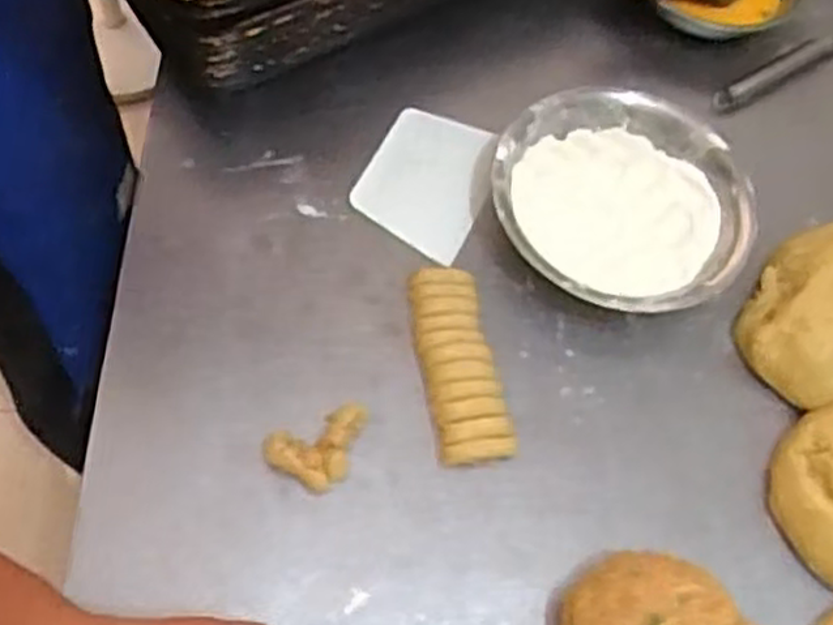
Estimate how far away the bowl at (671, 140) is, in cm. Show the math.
Endpoints: (491, 200), (756, 202)
True size ≈ 20.4 cm
Apparent size = √((756 - 491)² + (202 - 200)²) = 265 px
Focal length ≈ 920 px
Distance from the camera = focal length × true size / apparent size = 920 × 20.4 / 265 = 70.8 cm
